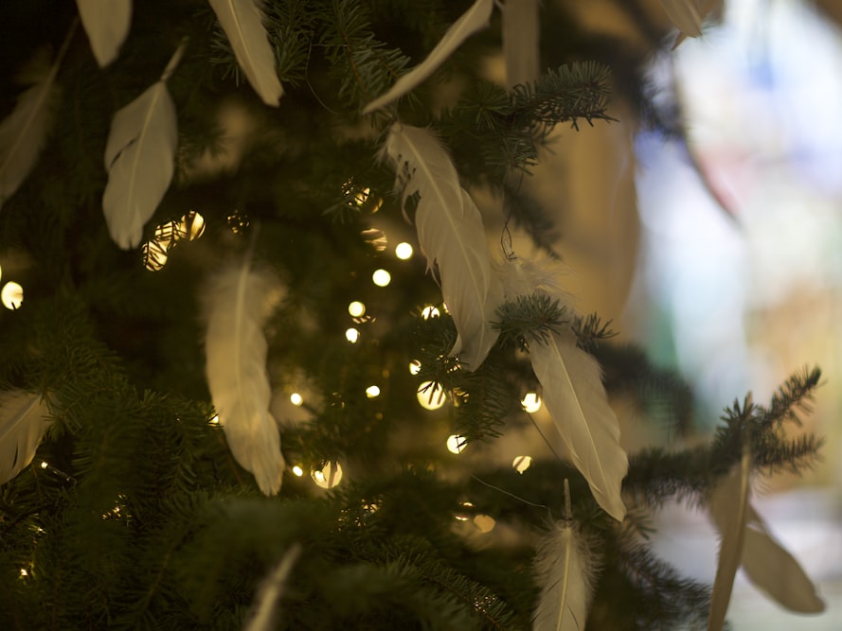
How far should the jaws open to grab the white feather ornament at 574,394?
Approx. 0.031 metres
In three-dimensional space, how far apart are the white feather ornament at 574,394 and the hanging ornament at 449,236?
Approx. 0.104 metres
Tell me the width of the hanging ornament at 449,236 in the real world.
Approx. 0.033 metres
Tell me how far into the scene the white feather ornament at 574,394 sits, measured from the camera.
Approx. 0.468 metres
